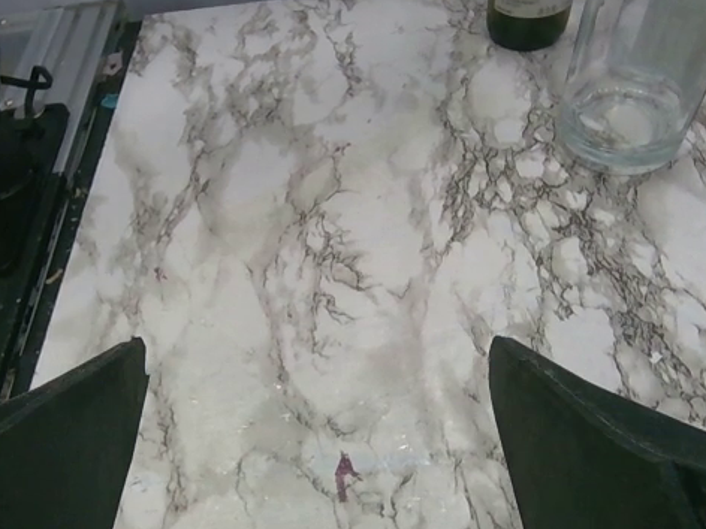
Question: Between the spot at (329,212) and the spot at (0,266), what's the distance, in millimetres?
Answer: My estimate is 253 mm.

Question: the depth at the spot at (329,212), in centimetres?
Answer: Somewhere near 44.7 cm.

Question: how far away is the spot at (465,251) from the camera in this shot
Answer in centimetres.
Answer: Maybe 41.4 cm.

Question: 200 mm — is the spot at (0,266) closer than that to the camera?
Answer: No

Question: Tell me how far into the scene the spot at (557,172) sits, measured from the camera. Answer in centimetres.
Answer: Looks like 45.2 cm.

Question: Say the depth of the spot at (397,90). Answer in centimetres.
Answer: Close to 52.9 cm.

